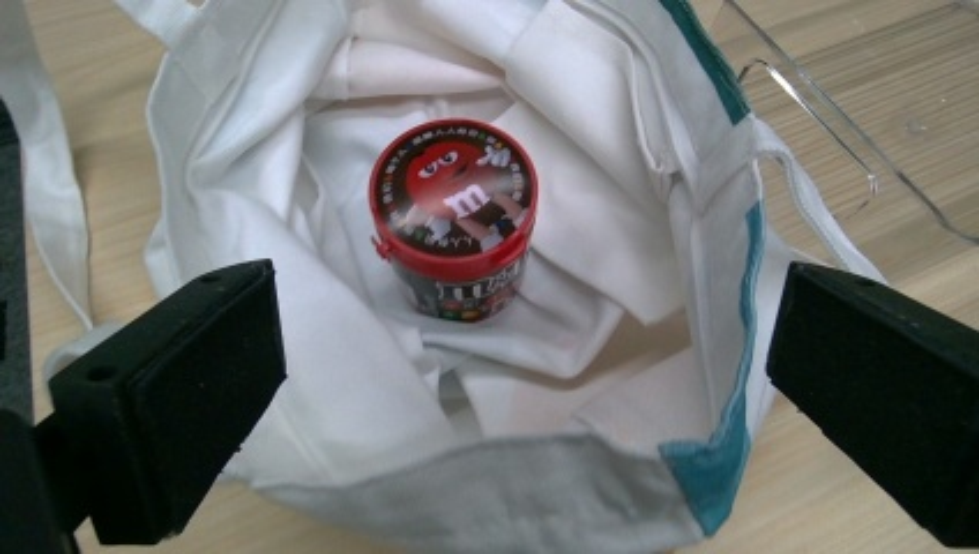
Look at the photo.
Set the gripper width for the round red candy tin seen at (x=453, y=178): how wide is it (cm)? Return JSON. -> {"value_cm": 5.8}
